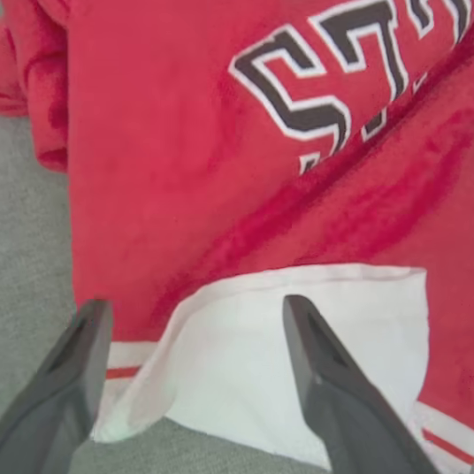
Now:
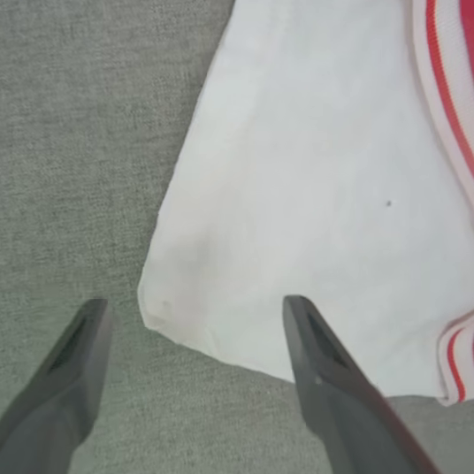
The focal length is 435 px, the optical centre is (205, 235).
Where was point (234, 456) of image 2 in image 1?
out of view
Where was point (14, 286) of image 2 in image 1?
hidden
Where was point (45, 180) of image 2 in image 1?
[58, 314]
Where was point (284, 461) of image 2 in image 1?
out of view
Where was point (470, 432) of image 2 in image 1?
out of view
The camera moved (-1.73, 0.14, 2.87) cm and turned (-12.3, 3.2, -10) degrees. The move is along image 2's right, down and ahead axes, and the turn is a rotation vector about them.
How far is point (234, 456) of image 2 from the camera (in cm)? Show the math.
Match in image 1: out of view, so can't triangulate
Depth by eye ~ 17.3 cm
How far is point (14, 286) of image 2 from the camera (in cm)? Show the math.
Match in image 1: hidden, so can't triangulate
Depth by eye ~ 14.6 cm
